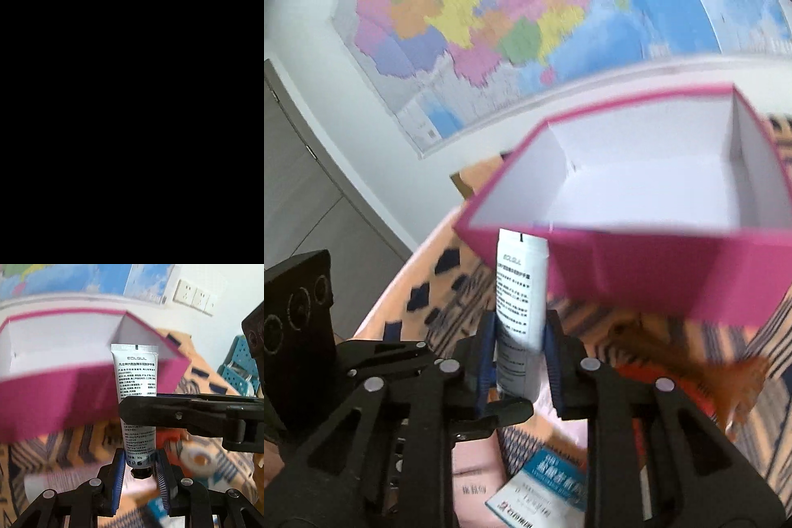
Operator: How far is the box at x=79, y=398 from where the picture was taken?
Robot: ~6.9 inches
Operator: What is the distance between the camera and the tube at x=136, y=386?
Robot: ~4.1 inches
Operator: Which is nearest the camera out of the surface at x=134, y=432 and the surface at x=218, y=311?
Robot: The surface at x=134, y=432
Operator: How far apart, point to point, are the tube at x=136, y=386 and the box at x=79, y=398?
Robot: ~3.8 inches
Operator: From the surface at x=87, y=324, how far is the surface at x=218, y=311?
Robot: ~22.5 inches
Operator: From the camera's point of view, is the surface at x=107, y=292 more than 30 inches away?
Robot: No
Operator: Find the depth of the surface at x=87, y=324.
Robot: ~13.4 inches
